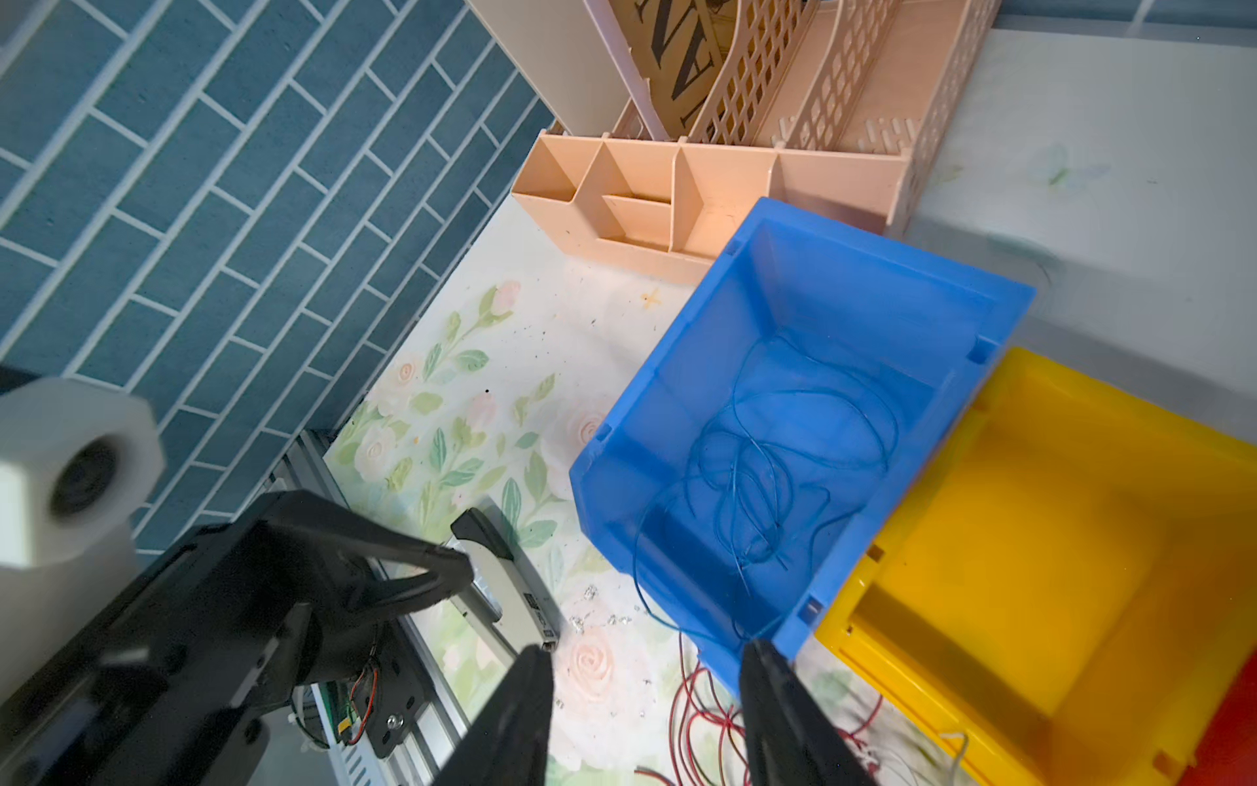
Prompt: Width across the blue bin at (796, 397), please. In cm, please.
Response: Looks like 14.8 centimeters.

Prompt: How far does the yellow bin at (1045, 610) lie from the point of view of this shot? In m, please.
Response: Roughly 0.249 meters from the viewpoint.

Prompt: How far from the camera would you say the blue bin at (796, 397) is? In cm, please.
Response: It's 34.1 centimeters away.

